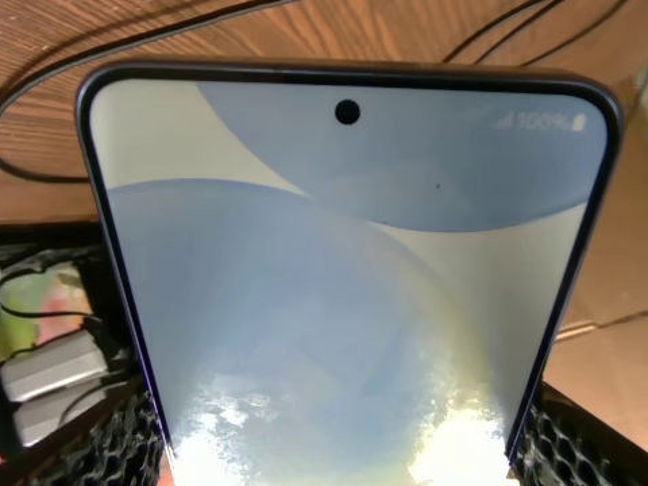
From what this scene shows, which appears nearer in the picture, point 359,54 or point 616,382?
point 359,54

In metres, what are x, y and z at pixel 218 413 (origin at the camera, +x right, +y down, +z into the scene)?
(-0.021, 0.034, 0.089)

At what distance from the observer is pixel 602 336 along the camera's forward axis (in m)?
0.868

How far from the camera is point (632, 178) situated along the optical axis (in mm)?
835

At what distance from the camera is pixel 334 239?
0.226 feet

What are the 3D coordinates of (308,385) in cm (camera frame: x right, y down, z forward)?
(-0.3, 2.7, 8.4)

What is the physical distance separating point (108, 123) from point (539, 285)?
0.232 ft

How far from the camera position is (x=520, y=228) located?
0.217 feet

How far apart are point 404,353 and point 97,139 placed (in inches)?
2.38

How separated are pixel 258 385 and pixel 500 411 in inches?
1.87

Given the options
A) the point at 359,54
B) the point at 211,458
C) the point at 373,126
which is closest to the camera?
the point at 373,126

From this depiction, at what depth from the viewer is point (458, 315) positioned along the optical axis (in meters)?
0.075

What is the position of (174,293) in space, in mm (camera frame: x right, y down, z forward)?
(-25, 9, 75)

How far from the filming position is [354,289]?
7.3cm

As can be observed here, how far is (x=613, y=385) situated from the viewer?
867 mm

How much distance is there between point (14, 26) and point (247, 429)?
18.7 centimetres

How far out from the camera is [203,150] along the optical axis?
6.4cm

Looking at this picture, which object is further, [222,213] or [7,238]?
[7,238]

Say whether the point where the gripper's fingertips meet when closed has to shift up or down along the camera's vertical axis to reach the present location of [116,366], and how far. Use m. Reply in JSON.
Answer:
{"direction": "down", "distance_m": 0.102}

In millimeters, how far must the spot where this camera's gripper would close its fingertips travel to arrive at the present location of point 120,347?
442

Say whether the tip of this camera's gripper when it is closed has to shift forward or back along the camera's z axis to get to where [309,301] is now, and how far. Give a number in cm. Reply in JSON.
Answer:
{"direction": "back", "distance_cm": 2.1}

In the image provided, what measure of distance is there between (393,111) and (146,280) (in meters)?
0.048

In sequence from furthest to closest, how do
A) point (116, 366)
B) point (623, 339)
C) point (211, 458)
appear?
1. point (623, 339)
2. point (116, 366)
3. point (211, 458)

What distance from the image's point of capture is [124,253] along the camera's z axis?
0.072 metres

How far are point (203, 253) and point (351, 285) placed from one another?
0.025m

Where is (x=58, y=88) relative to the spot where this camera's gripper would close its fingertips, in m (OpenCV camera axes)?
(-0.140, -0.113, 0.136)
